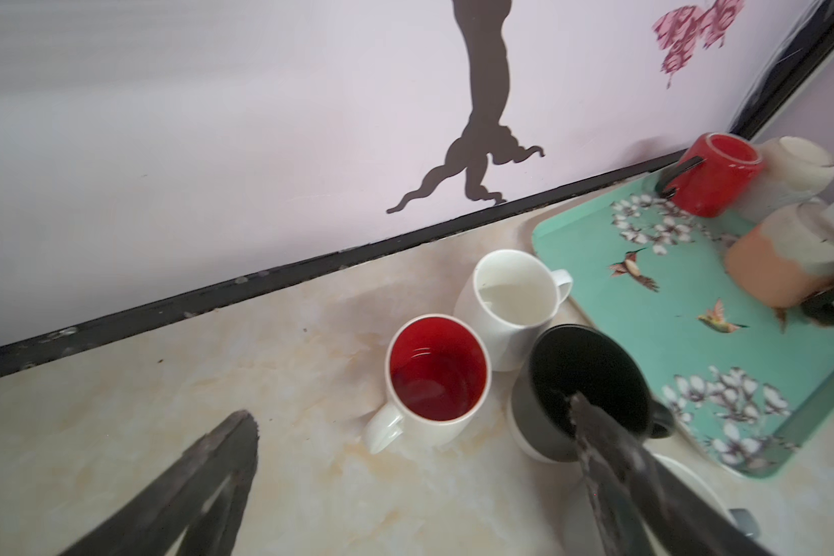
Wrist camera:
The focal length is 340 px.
1. State the lateral offset of the handle at [382, 431] with respect to the gripper tips.
About 2.2 centimeters left, I think.
2. Along the tool's pointing axis, how far past the tip is the handle at [382, 431]?
The handle at [382, 431] is 11.6 centimeters ahead.
